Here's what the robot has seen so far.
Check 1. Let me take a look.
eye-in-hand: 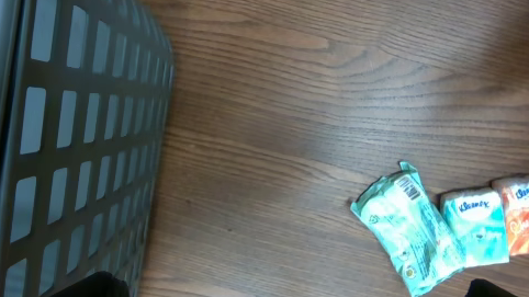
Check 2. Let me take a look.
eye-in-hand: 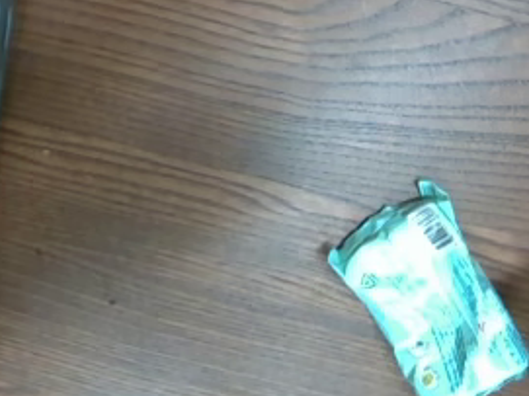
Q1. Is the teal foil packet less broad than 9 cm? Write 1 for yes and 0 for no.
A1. 1

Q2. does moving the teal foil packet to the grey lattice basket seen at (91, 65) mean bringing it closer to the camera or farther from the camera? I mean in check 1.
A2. Closer.

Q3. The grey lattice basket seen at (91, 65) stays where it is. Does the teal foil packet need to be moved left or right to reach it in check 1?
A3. Left.

